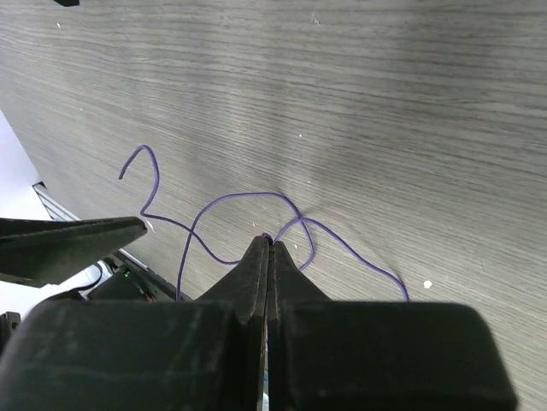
[request] I'm wondering how far point [29, 69] is from point [75, 217].
(A) 13.6cm (B) 26.8cm
[reply] B
[request] Does point [355, 291] or point [353, 157] sit farther from the camera?
(A) point [353, 157] (B) point [355, 291]
[reply] B
[request] Tell which is farther away: point [29, 69] or point [267, 37].
(A) point [29, 69] (B) point [267, 37]
[reply] A
[request] Is point [444, 17] farther from the camera than point [411, 256], or is it the other way around?
(A) point [411, 256] (B) point [444, 17]
[reply] A
[request] How far does the camera sit from point [75, 217]?
(A) 53.4cm (B) 105.9cm (C) 417.0cm (D) 210.1cm
[reply] A
[request] Point [353, 157] and point [267, 37]: distance?
(A) 12.1cm (B) 6.5cm
[reply] B
[request] How far is point [355, 291] from point [444, 17]?
(A) 14.7cm (B) 4.4cm (C) 8.0cm
[reply] A
